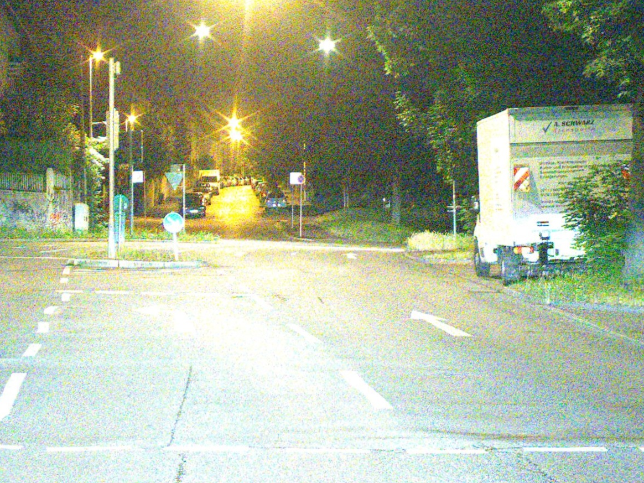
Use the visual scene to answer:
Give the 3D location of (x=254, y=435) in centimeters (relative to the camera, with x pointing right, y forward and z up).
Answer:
(-44, 1229, -125)

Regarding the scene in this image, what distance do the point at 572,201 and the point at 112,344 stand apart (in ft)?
46.0

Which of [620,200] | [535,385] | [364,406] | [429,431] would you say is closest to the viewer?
[429,431]

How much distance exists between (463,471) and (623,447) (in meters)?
1.37

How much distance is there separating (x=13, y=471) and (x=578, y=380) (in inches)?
277

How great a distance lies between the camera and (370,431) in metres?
12.8

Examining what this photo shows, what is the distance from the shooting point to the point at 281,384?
51.8 feet

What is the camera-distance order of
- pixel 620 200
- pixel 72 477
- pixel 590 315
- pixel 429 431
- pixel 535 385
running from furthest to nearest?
pixel 620 200, pixel 590 315, pixel 535 385, pixel 429 431, pixel 72 477

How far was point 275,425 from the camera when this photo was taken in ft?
42.2

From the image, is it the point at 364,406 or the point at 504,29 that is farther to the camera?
the point at 504,29

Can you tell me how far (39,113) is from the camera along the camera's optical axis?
75.6 m

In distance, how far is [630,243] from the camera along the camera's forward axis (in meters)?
29.2

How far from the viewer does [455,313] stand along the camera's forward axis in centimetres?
2611

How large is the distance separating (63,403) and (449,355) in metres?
5.76

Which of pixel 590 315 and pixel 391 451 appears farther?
pixel 590 315

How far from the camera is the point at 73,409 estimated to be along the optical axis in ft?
44.7

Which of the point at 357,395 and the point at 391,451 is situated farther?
the point at 357,395

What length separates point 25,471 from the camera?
1056cm

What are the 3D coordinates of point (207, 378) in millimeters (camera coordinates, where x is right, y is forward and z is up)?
(-969, 16014, -1145)

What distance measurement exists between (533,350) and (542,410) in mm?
5590

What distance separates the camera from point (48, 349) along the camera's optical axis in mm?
18329

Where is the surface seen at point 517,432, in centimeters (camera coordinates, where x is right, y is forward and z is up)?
(129, 1258, -126)

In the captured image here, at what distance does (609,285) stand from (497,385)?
1290 centimetres
